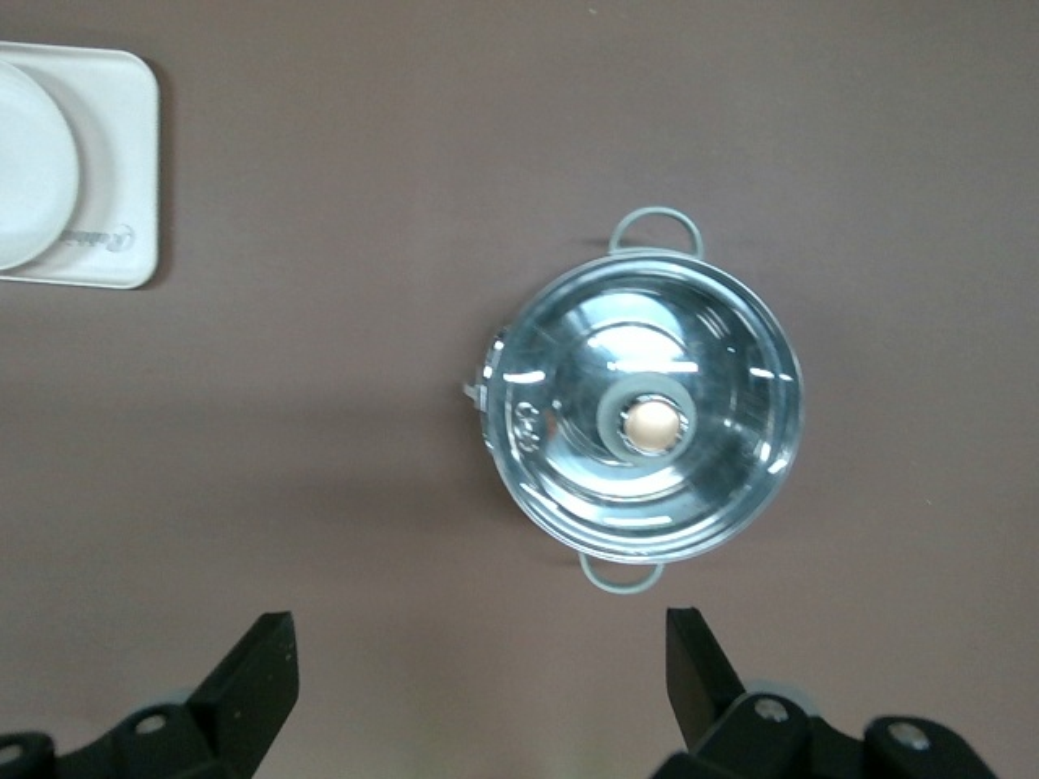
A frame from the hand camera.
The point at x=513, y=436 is 0.128 m above the work surface.
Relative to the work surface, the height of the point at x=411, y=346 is 0.000 m.
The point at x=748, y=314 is 0.129 m above the work surface.
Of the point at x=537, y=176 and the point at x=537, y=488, the point at x=537, y=176 is lower.
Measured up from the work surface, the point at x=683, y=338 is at 0.050 m.
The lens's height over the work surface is 0.611 m.
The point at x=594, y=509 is 0.079 m above the work surface.
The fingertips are 0.457 m off the work surface.
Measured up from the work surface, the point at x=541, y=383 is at 0.076 m.
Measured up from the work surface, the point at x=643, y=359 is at 0.045 m.
